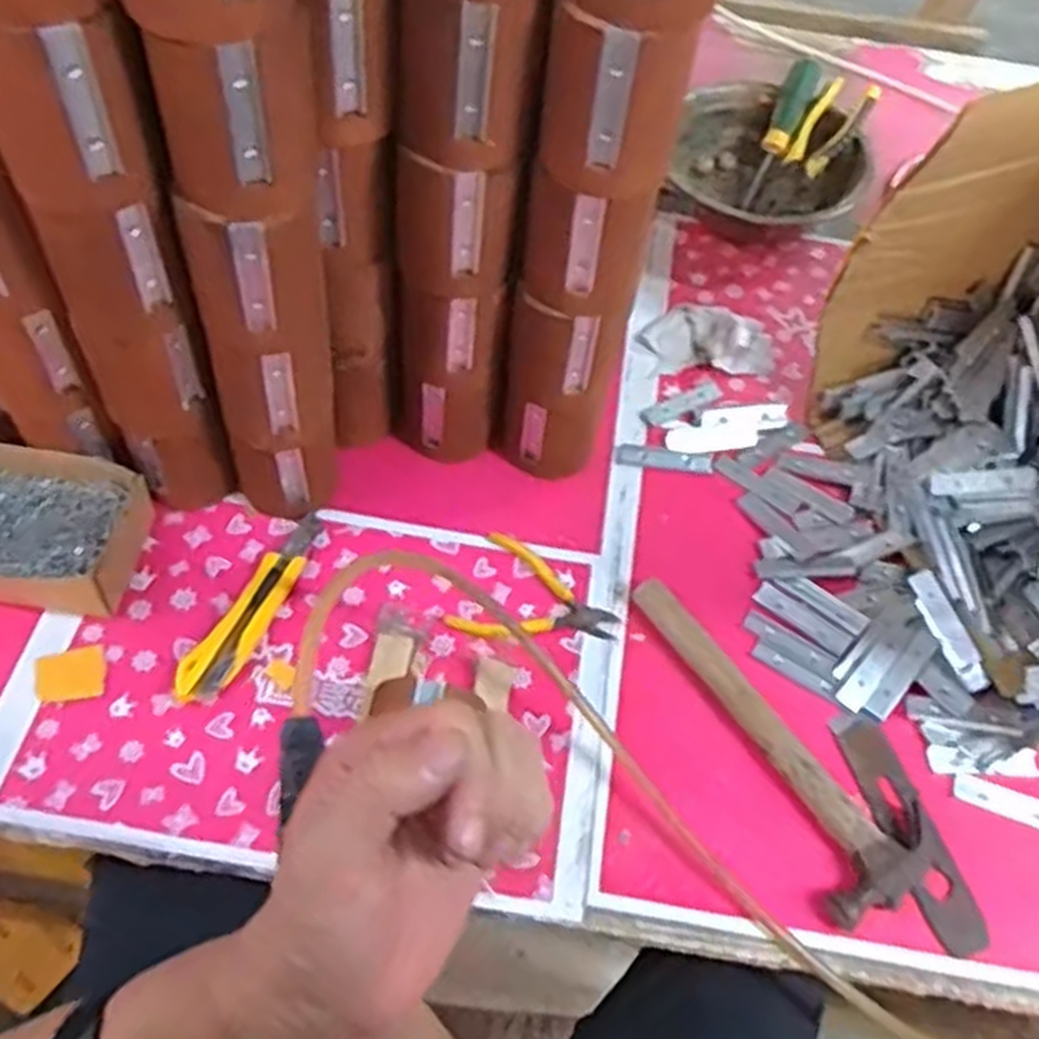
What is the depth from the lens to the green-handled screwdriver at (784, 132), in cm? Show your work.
Opposite edges: (814, 61), (739, 205)
Real size across the line of sight ~ 17.5 cm
Size in the image = sqrt((814 - 739)**2 + (205 - 61)**2) = 162 px
Focal length ~ 940 px
Depth = focal length * real size / size in the image = 940 * 17.5 / 162 = 101.5 cm
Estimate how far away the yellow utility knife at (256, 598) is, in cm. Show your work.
Opposite edges: (322, 523), (178, 702)
Real size across the line of sight ~ 17.3 cm
Size in the image = sqrt((322 - 178)**2 + (702 - 523)**2) = 230 px
Depth = focal length * real size / size in the image = 940 * 17.3 / 230 = 70.7 cm
